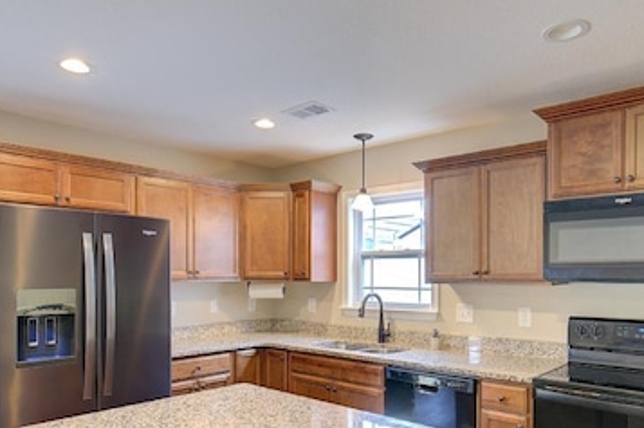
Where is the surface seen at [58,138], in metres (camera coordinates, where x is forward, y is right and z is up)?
(3.83, -1.80, 0.50)

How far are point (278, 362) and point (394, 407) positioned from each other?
3.74 ft

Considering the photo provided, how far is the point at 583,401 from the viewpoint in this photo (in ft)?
7.71

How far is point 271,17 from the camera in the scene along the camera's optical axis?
2.28 metres

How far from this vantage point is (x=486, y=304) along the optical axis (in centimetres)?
353

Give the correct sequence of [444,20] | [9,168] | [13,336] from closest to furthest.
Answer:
1. [444,20]
2. [13,336]
3. [9,168]

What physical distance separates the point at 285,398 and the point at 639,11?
211 centimetres

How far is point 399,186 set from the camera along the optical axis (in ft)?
13.6

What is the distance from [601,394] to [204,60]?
98.3 inches

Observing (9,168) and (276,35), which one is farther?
(9,168)

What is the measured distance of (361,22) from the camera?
2.30 metres

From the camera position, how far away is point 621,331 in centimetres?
283

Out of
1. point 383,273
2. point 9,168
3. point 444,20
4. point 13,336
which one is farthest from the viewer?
point 383,273

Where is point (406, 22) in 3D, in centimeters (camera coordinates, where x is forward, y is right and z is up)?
(229, 36, 78)

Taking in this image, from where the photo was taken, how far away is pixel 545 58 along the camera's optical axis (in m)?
2.58

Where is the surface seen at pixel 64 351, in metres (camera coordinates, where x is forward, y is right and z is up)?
(2.88, -1.40, -0.76)

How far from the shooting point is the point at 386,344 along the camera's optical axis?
3.94 meters

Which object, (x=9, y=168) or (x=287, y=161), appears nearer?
(x=9, y=168)

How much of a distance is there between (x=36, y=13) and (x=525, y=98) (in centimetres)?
249

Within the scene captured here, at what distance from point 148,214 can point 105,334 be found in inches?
42.1

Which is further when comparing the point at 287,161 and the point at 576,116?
the point at 287,161

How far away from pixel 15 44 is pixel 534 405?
3018 millimetres

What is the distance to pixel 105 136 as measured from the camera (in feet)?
13.4
